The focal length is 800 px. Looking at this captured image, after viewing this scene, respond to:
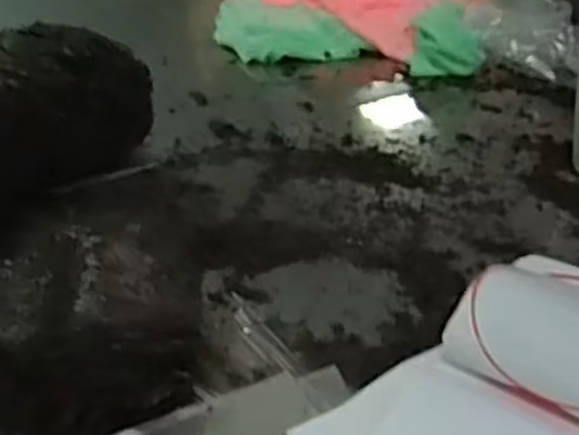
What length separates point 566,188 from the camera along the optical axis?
90.0 cm

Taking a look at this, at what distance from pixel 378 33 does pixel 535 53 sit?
23.8 centimetres

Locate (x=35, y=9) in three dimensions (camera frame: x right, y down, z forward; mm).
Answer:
(-475, -389, 1477)

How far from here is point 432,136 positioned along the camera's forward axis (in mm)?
1011

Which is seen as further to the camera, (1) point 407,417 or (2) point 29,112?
(2) point 29,112

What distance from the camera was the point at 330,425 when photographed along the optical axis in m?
0.570

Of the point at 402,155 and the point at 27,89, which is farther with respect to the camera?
the point at 402,155

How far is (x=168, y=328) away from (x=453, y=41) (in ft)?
2.342

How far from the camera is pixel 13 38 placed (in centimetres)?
87.2

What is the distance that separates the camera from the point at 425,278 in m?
0.764

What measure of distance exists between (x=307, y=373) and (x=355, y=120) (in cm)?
47.1

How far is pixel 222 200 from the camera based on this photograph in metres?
0.903

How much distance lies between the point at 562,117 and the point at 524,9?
334 mm

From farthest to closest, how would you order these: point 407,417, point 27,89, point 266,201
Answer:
point 266,201
point 27,89
point 407,417

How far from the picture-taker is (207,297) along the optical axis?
0.749 metres

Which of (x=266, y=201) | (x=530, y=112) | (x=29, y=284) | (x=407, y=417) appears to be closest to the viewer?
(x=407, y=417)

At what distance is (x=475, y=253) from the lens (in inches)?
31.85

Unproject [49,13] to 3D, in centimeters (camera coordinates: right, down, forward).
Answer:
(-44.7, -38.0, 147.2)

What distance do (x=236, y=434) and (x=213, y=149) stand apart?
47.6 cm

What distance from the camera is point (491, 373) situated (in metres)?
0.609

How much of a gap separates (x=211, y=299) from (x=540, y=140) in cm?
49.3

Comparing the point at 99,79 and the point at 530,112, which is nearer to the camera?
the point at 99,79

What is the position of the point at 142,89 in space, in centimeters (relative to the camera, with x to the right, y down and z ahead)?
(-17.5, -15.2, 94.2)
